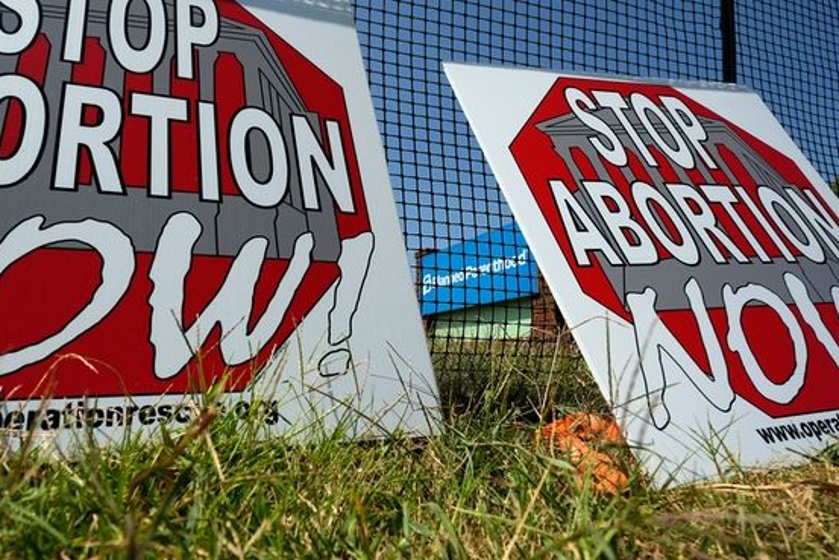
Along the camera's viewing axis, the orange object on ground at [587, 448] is 1.40 meters out.
